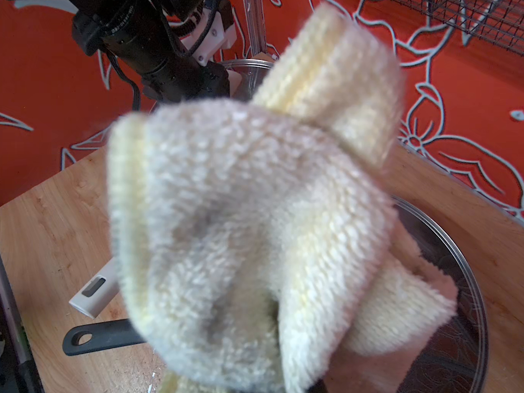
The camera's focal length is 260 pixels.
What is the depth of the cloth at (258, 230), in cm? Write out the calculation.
Real size ≈ 6.3 cm
Edges: (118, 266), (391, 198)
Size in pixels = √((391 − 118)² + (266 − 198)²) = 281 px
Depth = focal length × real size ÷ size in pixels = 260 × 6.3 ÷ 281 = 5.8 cm
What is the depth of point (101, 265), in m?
0.446
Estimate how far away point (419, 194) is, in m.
0.488
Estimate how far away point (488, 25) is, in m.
0.351
